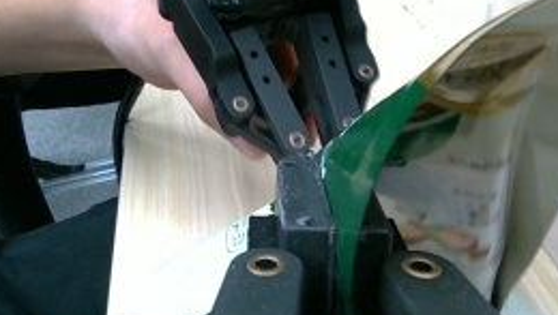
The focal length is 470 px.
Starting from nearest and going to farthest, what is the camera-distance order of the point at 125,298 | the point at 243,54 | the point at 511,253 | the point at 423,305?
the point at 423,305 < the point at 511,253 < the point at 243,54 < the point at 125,298

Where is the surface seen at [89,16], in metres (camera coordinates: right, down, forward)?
(-0.101, -0.076, 0.246)

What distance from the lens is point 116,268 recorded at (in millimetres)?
269

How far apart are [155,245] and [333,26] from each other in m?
0.169

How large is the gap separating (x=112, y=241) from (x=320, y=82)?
0.227m

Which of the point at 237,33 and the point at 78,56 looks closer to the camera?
the point at 237,33

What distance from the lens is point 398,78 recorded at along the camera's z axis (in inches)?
13.76

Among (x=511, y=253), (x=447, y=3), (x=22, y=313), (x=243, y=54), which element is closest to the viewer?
(x=511, y=253)

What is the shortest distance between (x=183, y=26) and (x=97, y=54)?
0.114m

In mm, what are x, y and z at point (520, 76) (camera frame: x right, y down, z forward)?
(44, -15, 85)

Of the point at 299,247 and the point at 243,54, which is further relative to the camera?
the point at 243,54

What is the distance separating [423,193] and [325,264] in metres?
0.052

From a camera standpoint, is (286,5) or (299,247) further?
(286,5)

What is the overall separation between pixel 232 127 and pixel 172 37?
6.4 centimetres

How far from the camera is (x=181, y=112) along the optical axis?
372 mm

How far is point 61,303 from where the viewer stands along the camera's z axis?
0.299 metres

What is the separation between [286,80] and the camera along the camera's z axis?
0.202 m

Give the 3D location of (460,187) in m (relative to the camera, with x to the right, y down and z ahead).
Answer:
(0.043, 0.007, 0.111)

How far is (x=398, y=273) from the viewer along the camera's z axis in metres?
0.069

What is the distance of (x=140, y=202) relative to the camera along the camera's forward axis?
0.306 metres

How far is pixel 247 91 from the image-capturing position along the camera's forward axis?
0.556 feet

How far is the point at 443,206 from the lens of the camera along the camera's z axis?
119mm

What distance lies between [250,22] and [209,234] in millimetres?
145
